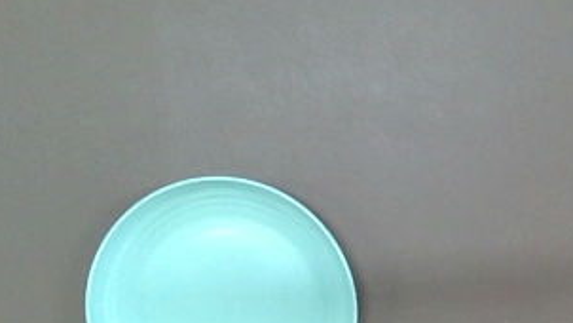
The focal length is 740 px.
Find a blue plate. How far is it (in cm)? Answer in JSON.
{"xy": [221, 306], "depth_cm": 55.5}
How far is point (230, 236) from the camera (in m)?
0.548
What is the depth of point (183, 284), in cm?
55.3
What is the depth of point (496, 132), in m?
0.542
